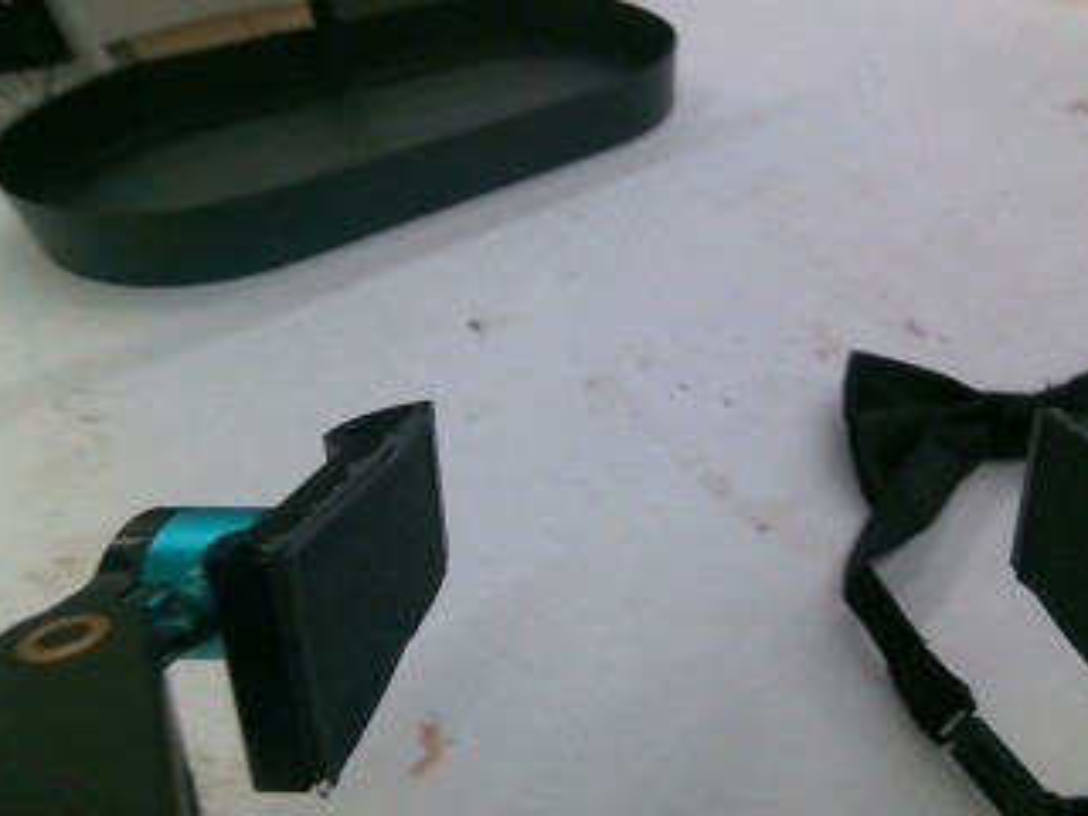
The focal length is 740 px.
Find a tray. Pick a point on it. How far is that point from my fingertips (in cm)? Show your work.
Where the fingertips would meet: at (719, 456), depth ~ 11.4 cm
Tray: at (345, 137), depth ~ 34.6 cm
Forward = object depth - fingertip depth = 34.6 - 11.4 = 23.2 cm
Right of the fingertips ~ -15.7 cm
Down from the fingertips ~ -13.5 cm
Straight-line distance = sqrt(forward**2 + right**2 + down**2) = sqrt(23.2**2 + (-15.7)**2 + (-13.5)**2) = 31.1 cm
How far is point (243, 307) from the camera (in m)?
0.251
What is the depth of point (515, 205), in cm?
30.1
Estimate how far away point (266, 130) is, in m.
0.352
